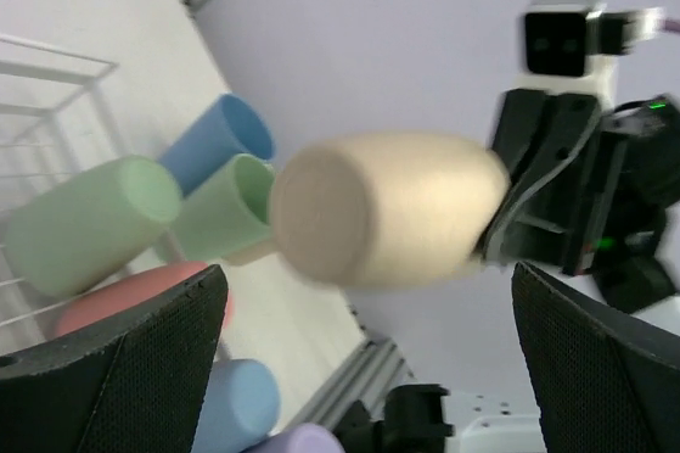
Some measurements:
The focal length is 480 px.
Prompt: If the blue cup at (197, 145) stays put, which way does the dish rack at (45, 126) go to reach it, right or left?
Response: right

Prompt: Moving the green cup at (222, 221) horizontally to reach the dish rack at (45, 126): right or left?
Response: left

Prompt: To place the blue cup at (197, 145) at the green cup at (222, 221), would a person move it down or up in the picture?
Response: down

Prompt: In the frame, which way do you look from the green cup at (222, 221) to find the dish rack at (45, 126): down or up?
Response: up

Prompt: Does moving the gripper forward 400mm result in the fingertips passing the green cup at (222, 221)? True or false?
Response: true

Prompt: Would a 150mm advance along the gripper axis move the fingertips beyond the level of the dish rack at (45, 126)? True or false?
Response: false

